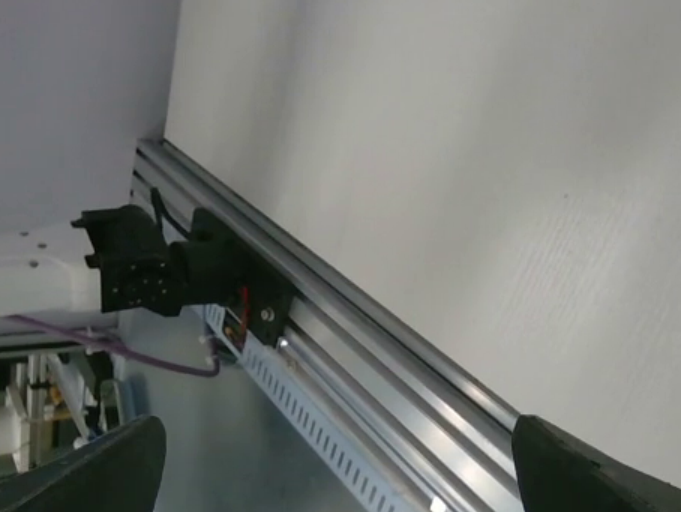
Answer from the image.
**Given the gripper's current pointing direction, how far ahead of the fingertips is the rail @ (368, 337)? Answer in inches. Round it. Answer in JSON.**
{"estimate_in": 9}

